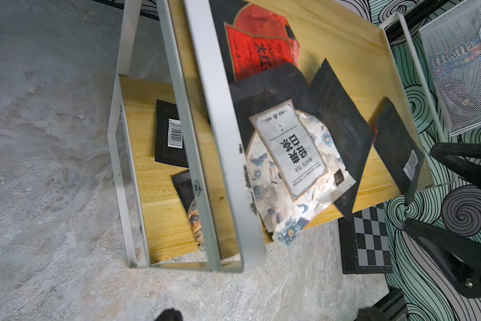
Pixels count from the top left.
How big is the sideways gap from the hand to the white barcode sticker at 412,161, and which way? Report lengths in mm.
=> right 159
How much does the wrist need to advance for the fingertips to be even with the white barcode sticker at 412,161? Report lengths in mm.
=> 192
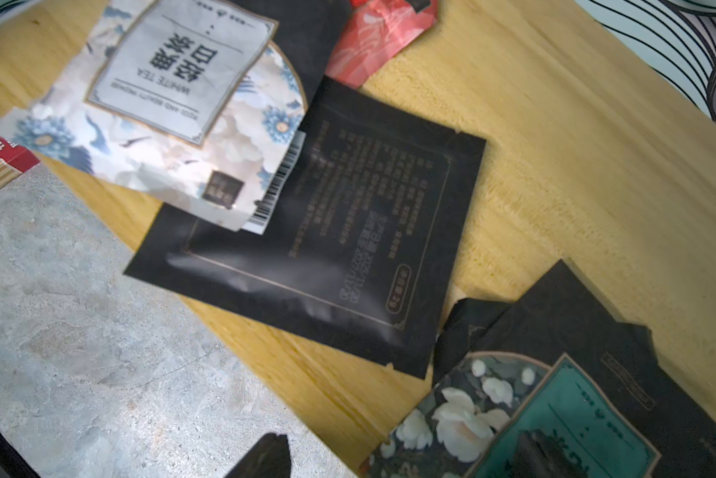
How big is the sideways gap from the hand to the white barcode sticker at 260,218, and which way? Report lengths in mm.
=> left 43
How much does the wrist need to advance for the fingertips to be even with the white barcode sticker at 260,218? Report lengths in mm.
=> 34
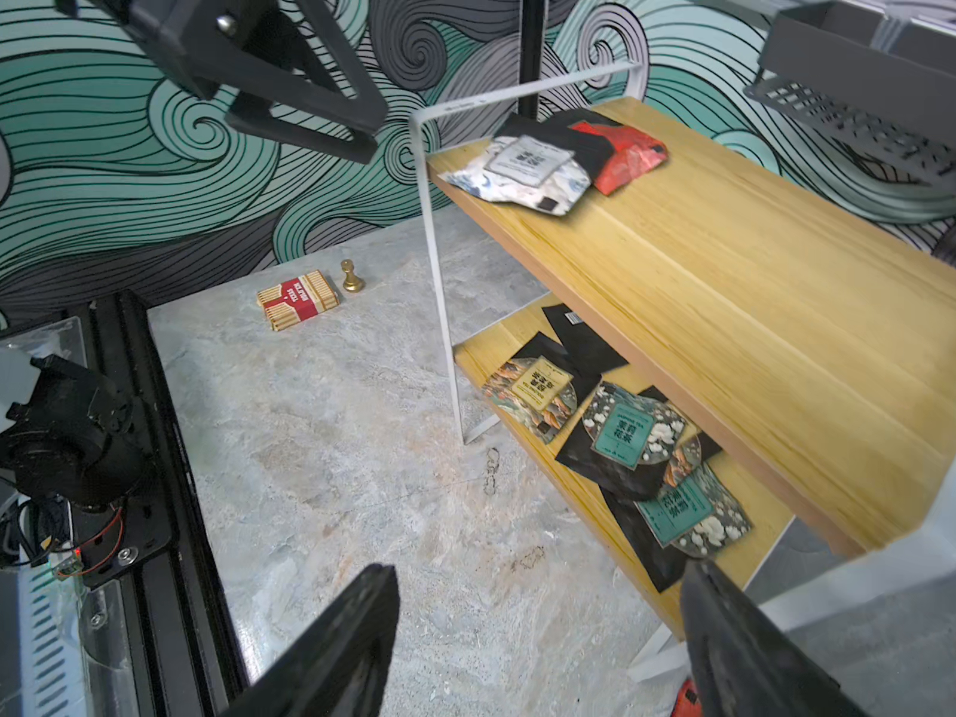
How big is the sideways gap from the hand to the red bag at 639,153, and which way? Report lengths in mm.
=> right 66
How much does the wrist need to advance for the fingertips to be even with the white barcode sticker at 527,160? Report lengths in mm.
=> 200
